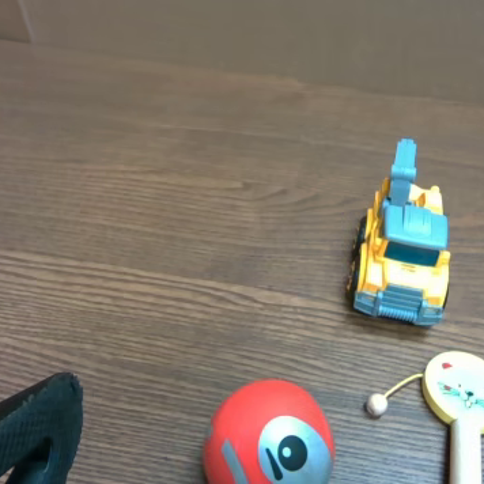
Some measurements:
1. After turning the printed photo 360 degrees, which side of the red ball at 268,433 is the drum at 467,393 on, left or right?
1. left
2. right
2.
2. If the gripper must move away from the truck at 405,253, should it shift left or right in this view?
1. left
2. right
1.
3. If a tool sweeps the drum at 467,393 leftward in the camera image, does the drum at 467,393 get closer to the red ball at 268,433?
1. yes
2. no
1.
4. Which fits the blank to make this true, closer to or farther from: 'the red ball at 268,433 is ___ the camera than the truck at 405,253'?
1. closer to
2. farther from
1.
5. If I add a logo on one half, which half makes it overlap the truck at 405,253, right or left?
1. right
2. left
1.
